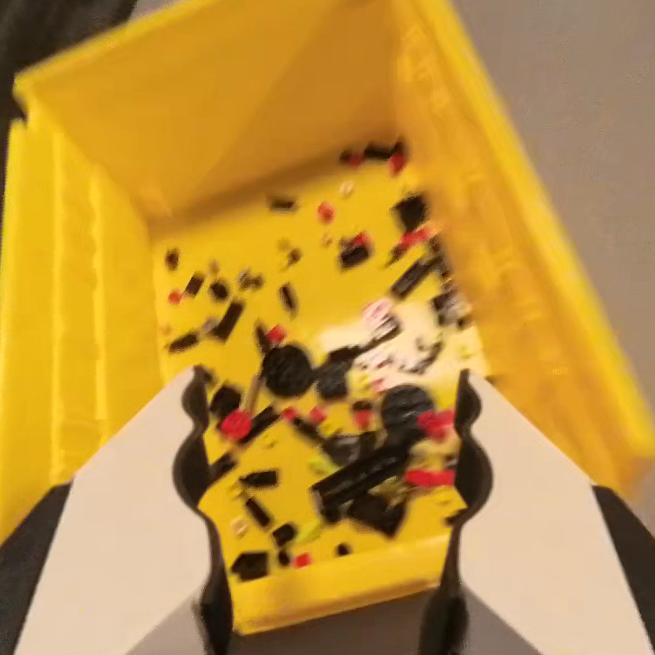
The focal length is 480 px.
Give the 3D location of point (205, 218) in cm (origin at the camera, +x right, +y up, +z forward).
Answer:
(-8.3, 6.8, 35.5)

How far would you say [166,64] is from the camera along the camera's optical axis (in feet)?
0.973

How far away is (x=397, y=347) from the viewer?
26.6 centimetres

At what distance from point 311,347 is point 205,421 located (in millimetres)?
157

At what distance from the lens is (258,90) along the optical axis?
0.316 m

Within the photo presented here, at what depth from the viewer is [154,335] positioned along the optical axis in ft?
1.022

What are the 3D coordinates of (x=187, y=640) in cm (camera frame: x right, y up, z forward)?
(-2.0, -4.4, 6.0)

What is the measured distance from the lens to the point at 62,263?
0.258 meters

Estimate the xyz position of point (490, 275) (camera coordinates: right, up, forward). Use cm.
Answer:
(7.1, 1.9, 21.6)

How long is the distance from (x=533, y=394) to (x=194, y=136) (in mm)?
255

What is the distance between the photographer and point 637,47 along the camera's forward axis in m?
0.331

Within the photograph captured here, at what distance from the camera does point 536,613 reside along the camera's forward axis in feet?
0.198

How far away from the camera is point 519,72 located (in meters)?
0.348

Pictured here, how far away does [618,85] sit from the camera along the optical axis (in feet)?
1.050
